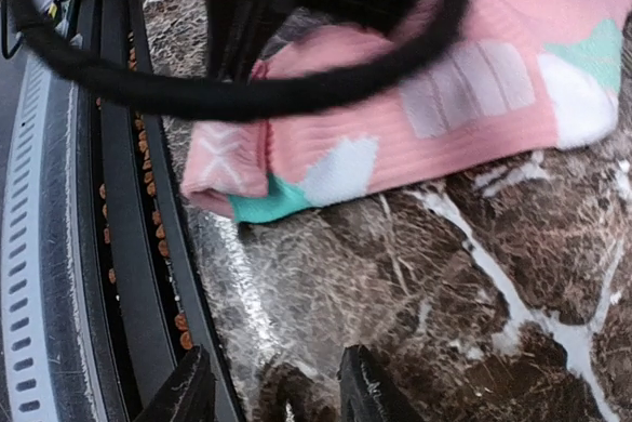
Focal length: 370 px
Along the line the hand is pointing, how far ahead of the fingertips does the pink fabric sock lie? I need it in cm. Around 6.2 centimeters
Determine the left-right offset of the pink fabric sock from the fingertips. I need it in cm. 10.0 centimeters right
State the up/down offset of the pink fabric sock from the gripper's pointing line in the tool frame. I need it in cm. 6.9 centimeters up
